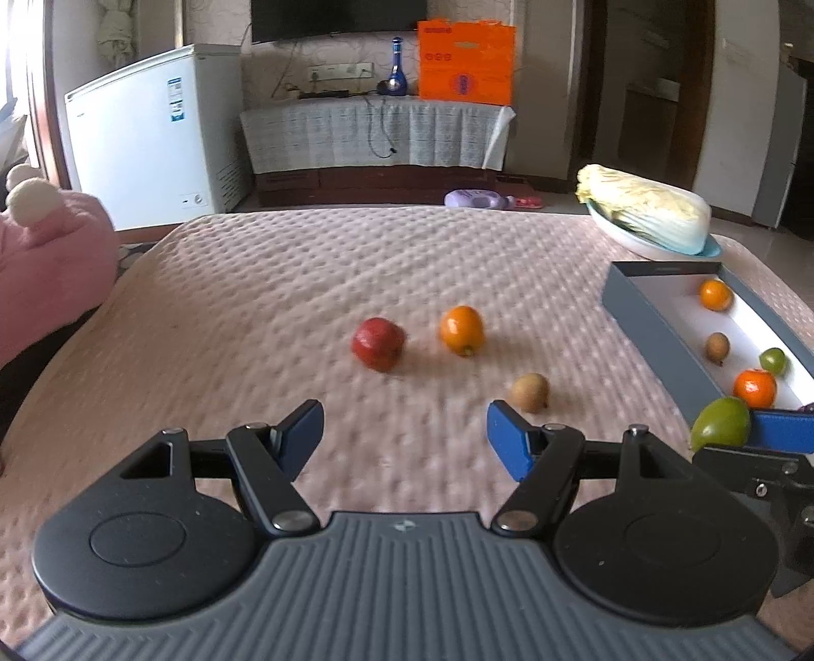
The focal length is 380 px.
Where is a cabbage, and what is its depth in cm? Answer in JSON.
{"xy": [671, 216], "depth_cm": 37.7}
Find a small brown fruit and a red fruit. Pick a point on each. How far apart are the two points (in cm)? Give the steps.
Small brown fruit: pixel (529, 391), depth ≈ 21.7 cm
Red fruit: pixel (377, 345), depth ≈ 24.0 cm
Gap across the image ≈ 9.6 cm
Depth gap = 24.0 − 21.7 = 2.3 cm
Straight-line distance = √(gap across the image² + depth gap²) = √(9.6² + 2.3²) = 9.9 cm
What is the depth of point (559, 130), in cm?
184.3
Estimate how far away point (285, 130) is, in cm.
153.0
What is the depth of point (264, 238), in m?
0.415
